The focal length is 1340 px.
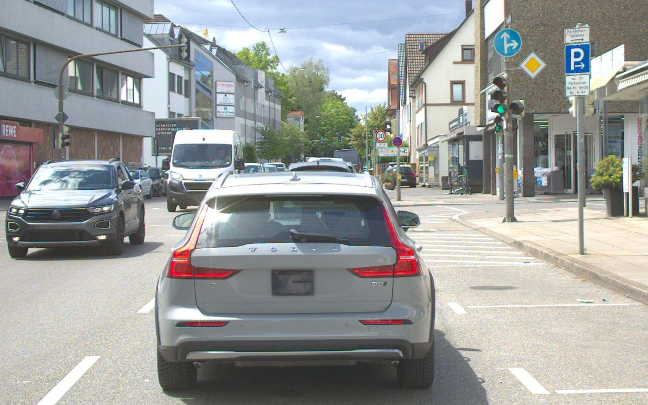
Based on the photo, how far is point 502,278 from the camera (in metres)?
17.3

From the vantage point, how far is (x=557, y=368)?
10.1m

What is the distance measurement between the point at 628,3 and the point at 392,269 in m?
39.3

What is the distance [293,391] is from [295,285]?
1018 mm

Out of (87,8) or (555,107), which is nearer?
(555,107)

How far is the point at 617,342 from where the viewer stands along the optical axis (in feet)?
37.3

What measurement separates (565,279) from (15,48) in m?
47.7

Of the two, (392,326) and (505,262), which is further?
(505,262)

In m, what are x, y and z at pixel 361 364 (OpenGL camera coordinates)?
(0.22, -0.95, -7.87)

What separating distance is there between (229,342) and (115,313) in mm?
6071

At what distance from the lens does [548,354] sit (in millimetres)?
10790

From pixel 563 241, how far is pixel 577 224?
4551 millimetres

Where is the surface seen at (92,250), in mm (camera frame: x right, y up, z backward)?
(-3930, -811, -22756)

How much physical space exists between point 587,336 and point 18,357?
491 centimetres

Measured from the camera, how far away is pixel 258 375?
8.30 meters

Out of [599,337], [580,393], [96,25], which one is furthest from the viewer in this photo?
[96,25]

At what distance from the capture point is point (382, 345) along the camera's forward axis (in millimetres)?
7947

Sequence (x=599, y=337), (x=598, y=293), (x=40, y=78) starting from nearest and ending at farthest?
(x=599, y=337), (x=598, y=293), (x=40, y=78)

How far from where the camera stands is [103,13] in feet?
234

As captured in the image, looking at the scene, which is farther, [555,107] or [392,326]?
[555,107]

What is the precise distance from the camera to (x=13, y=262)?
20686 mm

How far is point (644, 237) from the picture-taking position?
22.2 meters

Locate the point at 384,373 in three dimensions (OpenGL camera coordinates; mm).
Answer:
(386, -1079, -8474)
